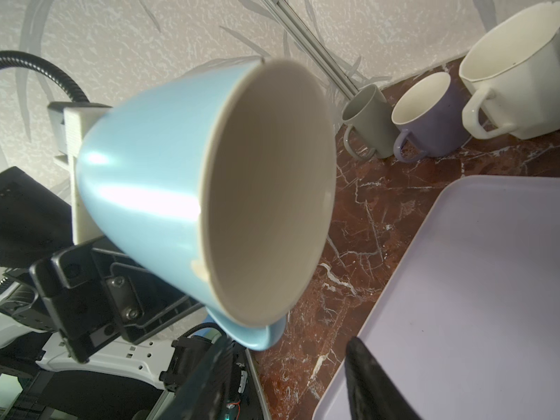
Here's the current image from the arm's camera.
I'm wondering how far the point at (134, 316) is from the point at (399, 375).
Options: 27 centimeters | 54 centimeters | 20 centimeters | 39 centimeters
27 centimeters

How much further from the lens than the point at (151, 190) is the point at (546, 375)?
Options: 11 centimeters | 22 centimeters
11 centimeters

what depth is the point at (104, 29) at
Options: 56 centimeters | 122 centimeters | 26 centimeters | 12 centimeters
56 centimeters

Range to the point at (399, 375)?
Options: 47 centimeters | 26 centimeters
26 centimeters

How far off is the point at (546, 375) from the point at (104, 29)?
Options: 55 centimeters | 89 centimeters | 34 centimeters | 21 centimeters
89 centimeters

Depth comparison between the point at (370, 229) and the point at (134, 316): which is farther?
Options: the point at (370, 229) | the point at (134, 316)
the point at (370, 229)

How far away from the viewer does the point at (146, 96) sit?
Options: 4 centimeters | 8 centimeters | 17 centimeters
8 centimeters

